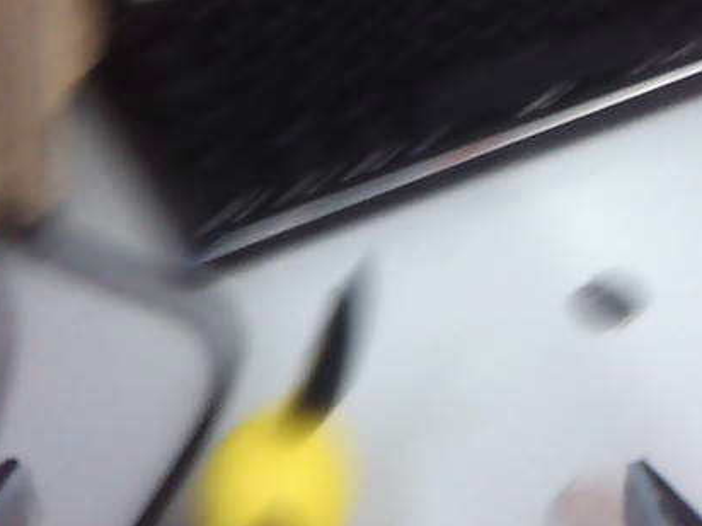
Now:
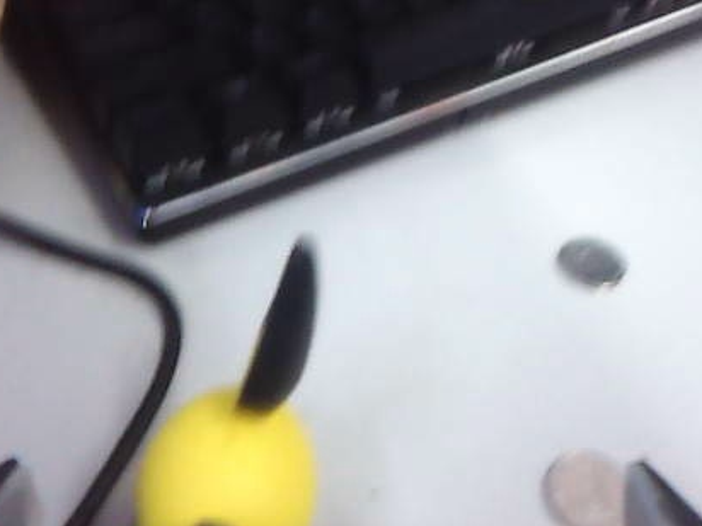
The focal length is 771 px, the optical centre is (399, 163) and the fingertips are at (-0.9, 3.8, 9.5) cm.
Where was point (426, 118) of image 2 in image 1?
[457, 161]
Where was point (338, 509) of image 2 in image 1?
[372, 522]
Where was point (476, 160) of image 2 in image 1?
[504, 201]
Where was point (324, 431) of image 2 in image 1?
[362, 450]
